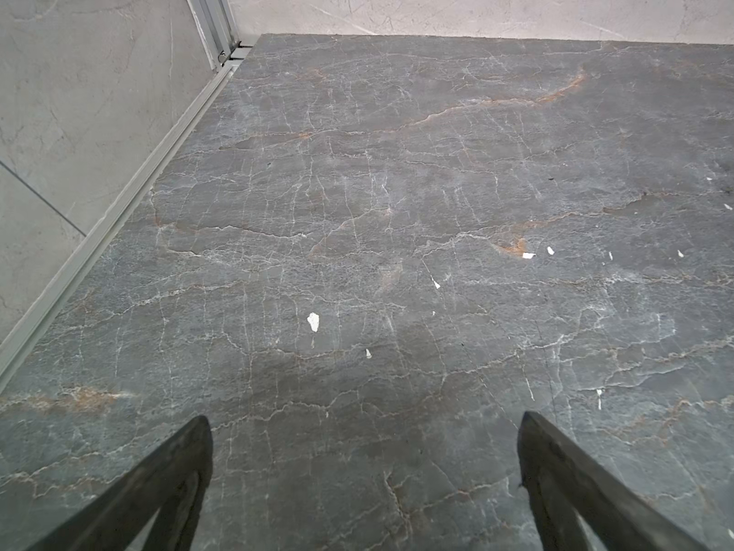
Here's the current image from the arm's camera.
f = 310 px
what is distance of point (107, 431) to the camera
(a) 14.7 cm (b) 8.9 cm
a
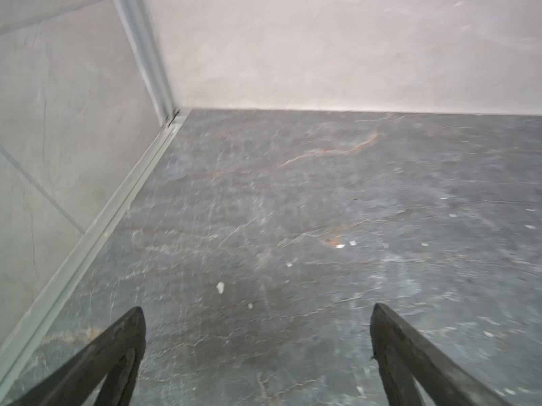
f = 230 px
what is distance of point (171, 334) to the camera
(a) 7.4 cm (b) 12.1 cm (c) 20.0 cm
c
